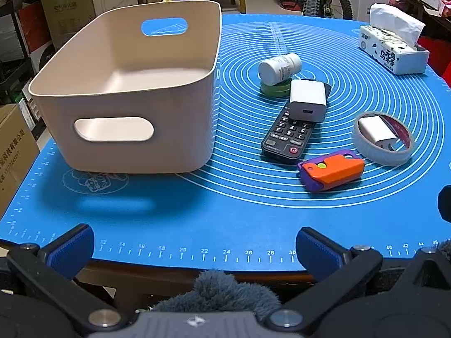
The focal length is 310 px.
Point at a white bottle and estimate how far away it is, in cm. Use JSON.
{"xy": [275, 70], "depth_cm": 40.8}
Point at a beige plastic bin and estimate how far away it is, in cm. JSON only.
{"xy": [124, 100], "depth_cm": 26.3}
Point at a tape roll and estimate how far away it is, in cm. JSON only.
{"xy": [393, 158], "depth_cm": 31.6}
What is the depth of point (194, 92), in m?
0.265
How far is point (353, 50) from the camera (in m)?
0.561
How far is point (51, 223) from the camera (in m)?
0.307
